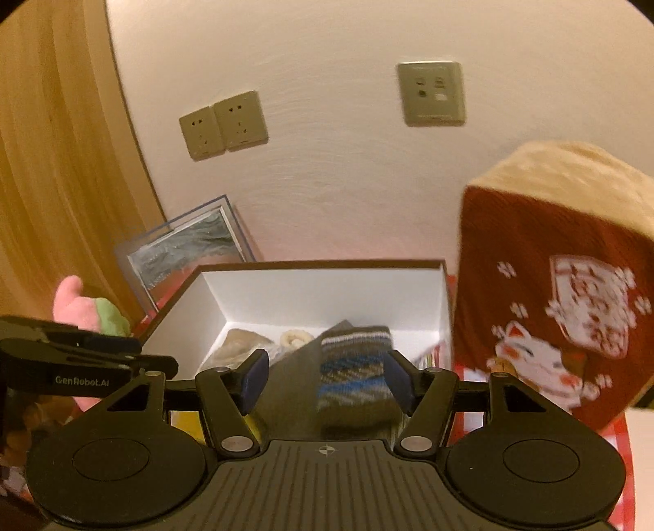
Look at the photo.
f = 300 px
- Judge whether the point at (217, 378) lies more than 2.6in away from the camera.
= yes
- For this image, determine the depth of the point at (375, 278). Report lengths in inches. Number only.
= 14.1
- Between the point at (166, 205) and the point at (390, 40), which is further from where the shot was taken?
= point at (166, 205)
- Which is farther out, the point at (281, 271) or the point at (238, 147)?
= point at (238, 147)
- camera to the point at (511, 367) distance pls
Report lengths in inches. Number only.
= 10.6
